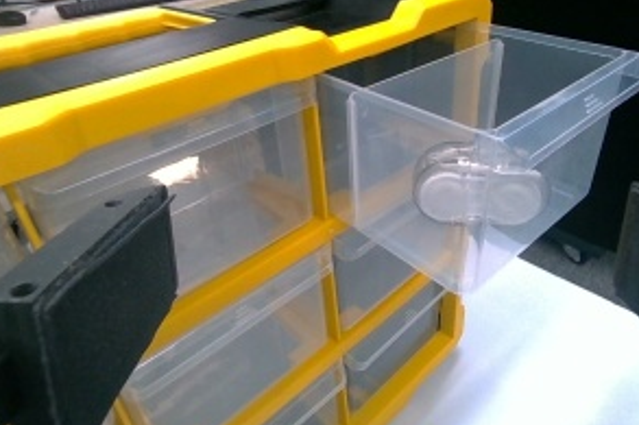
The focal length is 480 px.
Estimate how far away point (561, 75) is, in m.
0.25
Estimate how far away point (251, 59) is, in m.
0.18
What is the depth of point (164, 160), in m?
0.17
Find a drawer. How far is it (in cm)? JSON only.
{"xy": [483, 151], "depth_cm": 16.3}
